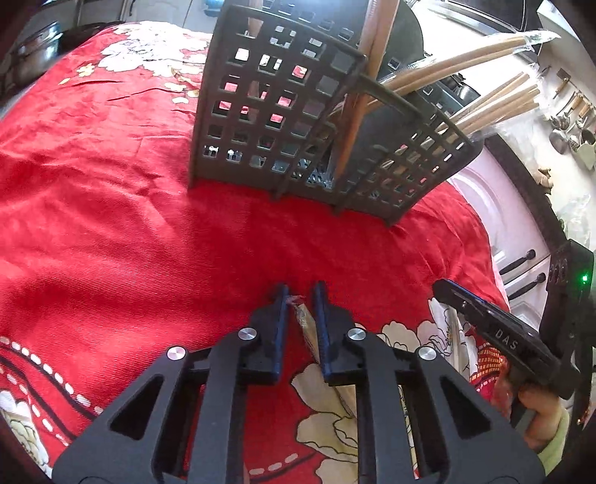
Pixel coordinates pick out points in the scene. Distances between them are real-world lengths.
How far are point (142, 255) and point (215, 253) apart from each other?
3.8 centimetres

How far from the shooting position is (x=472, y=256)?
0.260 metres

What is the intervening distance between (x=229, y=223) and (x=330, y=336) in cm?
8.1

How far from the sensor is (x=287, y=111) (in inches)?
3.98

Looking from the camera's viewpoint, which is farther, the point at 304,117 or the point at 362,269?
the point at 362,269

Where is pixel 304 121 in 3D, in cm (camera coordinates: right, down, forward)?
(0.4, -6.0, 10.7)

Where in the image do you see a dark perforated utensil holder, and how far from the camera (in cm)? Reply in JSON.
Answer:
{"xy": [276, 112], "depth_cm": 10.1}

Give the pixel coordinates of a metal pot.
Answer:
[34,52]

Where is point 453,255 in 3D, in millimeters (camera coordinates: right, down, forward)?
(175, 20, 214)

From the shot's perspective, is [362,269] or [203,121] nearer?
[203,121]

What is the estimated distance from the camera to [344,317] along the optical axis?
0.092 metres

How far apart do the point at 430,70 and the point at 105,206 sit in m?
0.189

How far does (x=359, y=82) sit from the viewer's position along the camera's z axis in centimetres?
8.7

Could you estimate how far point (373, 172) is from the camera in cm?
14.4

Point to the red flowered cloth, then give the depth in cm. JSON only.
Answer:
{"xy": [112, 223], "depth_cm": 8.8}

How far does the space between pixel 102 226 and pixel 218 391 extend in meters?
0.096

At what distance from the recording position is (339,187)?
0.157m

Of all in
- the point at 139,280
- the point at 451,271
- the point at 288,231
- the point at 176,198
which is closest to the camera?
the point at 139,280

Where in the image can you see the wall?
(557, 104)

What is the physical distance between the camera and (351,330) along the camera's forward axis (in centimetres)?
7.9

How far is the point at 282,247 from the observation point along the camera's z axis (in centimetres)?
13.1

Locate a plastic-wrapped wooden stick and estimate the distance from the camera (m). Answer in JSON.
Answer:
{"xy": [306, 328], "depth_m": 0.108}
